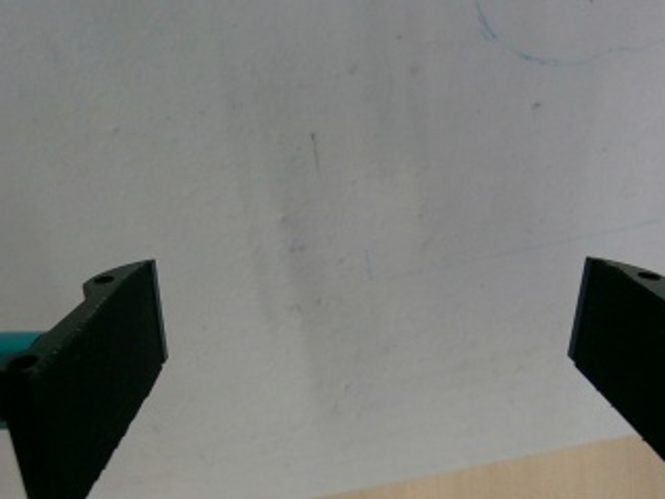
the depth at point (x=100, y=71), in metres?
0.148
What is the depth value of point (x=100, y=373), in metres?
0.071
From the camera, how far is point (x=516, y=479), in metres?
0.244
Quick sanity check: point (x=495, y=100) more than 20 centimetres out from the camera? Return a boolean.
false
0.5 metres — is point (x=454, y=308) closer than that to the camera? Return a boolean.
true
